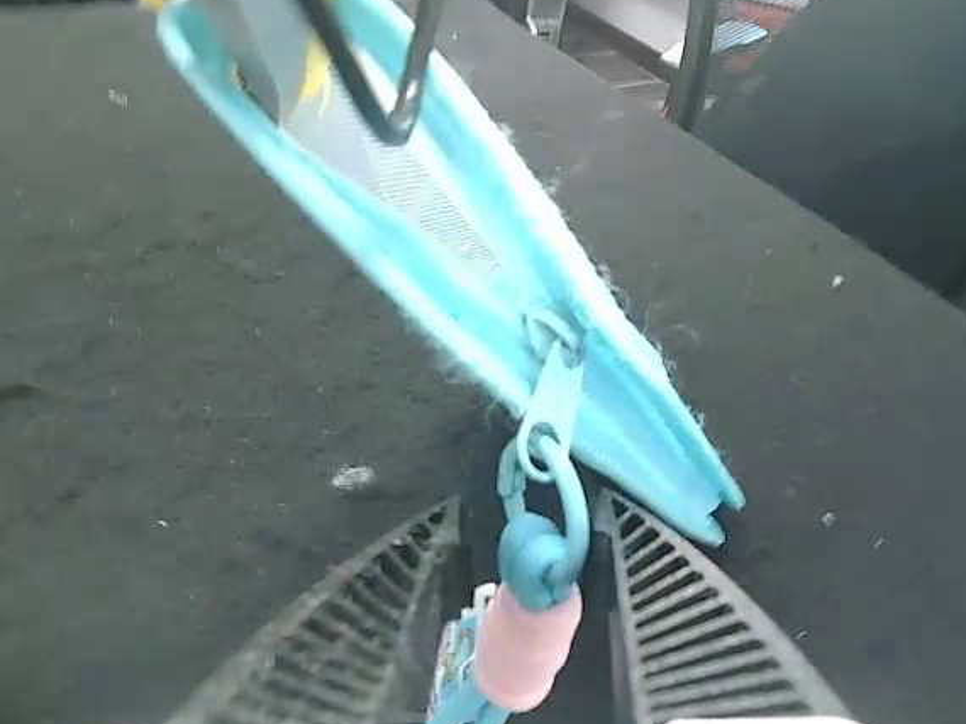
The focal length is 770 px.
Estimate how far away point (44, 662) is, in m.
0.217
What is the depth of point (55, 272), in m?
0.327
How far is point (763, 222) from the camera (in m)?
0.451
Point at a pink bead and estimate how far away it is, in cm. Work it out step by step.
Location: (526, 645)
Opposite edges: (482, 628), (567, 657)
Apparent size = √((567 − 482)² + (657 − 628)²) = 90 px
Physical size ≈ 1.6 cm
Distance from the camera = focal length × physical size ÷ apparent size = 770 × 1.6 ÷ 90 = 13.7 cm
